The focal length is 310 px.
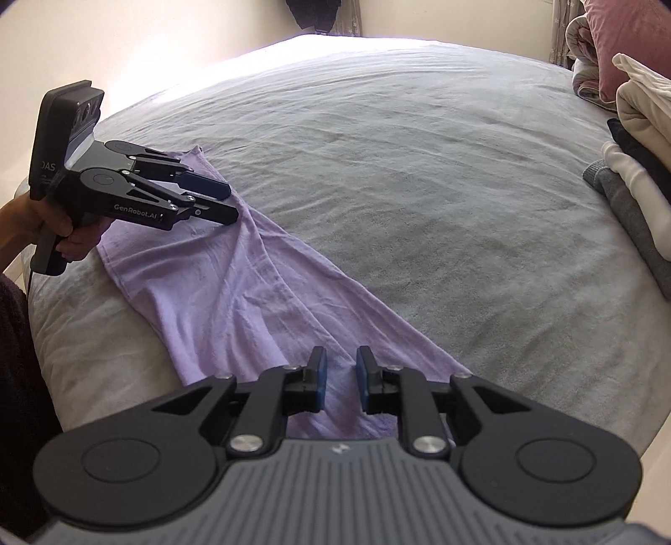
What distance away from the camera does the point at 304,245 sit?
231 millimetres

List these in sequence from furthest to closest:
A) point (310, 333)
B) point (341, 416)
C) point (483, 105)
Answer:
point (483, 105), point (310, 333), point (341, 416)

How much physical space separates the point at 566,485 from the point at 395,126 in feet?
1.390

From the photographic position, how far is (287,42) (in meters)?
1.336

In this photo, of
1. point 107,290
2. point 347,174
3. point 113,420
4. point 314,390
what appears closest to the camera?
point 113,420

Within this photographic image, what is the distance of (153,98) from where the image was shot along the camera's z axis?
2.959ft

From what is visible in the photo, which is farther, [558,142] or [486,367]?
[558,142]

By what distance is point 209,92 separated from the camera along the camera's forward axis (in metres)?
0.729

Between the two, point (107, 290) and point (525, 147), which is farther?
point (525, 147)

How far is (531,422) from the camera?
0.057 metres

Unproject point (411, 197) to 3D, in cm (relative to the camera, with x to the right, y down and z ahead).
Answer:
(6.4, -7.2, 26.3)

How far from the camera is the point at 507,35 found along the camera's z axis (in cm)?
146.3

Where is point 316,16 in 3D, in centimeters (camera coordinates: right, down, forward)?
(-16.4, -202.4, 177.8)

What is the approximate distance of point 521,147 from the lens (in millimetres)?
321

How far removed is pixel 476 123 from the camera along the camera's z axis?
37.9 cm

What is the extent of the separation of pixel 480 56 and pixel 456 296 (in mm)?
1110

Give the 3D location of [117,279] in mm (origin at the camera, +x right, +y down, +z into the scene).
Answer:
(-200, 0, 234)

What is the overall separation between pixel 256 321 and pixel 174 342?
0.058m

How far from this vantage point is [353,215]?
254 millimetres

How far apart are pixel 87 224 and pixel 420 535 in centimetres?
30.7

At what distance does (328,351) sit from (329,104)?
45.3cm

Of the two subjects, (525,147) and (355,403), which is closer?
(355,403)

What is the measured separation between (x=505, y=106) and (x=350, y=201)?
15.93 inches
